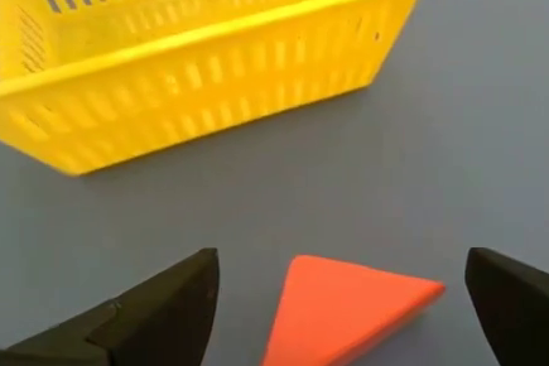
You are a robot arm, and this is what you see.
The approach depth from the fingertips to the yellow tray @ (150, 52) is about 17 mm.
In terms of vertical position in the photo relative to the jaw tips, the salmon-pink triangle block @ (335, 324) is further down.
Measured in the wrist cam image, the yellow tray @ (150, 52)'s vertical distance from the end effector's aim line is 53 mm up.
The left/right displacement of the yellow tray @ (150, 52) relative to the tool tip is 50 mm to the left.
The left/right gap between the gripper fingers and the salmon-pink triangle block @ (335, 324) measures 3 mm to the left.
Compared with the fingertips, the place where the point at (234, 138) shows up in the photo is higher.
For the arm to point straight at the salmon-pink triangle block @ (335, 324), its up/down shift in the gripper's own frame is 8 mm down.
